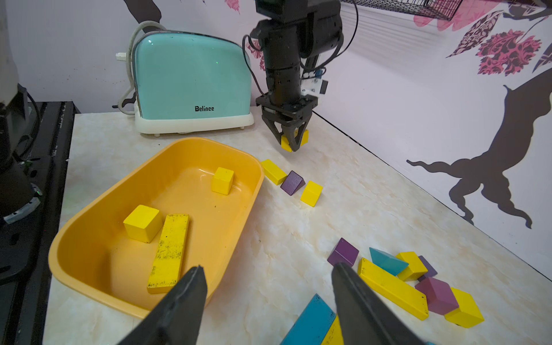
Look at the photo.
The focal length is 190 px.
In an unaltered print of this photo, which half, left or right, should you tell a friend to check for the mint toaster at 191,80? left
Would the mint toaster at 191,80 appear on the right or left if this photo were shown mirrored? right
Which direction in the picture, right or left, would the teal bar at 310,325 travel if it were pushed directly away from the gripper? right
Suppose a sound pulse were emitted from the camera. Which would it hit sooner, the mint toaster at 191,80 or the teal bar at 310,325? the teal bar
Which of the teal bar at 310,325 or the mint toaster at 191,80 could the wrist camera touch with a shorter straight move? the teal bar
